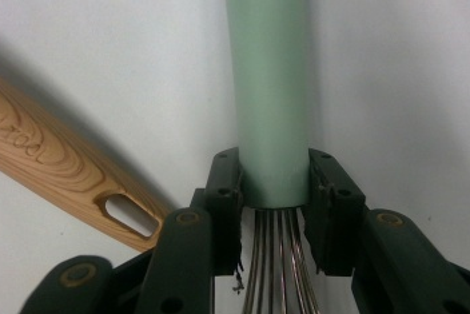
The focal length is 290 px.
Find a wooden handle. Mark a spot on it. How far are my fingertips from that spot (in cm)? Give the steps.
Where the fingertips would meet: pixel (265, 177), depth ≈ 11.2 cm
Wooden handle: pixel (12, 132), depth ≈ 9.0 cm
Forward = object depth - fingertip depth = 9.0 - 11.2 = -2.2 cm
Right of the fingertips ≈ -8.1 cm
Down from the fingertips ≈ -1.5 cm
Distance = √(forward² + right² + down²) = √((-2.2)² + (-8.1)² + (-1.5)²) = 8.5 cm
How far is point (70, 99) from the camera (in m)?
0.109
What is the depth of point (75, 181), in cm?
9.3
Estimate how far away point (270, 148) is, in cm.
8.3
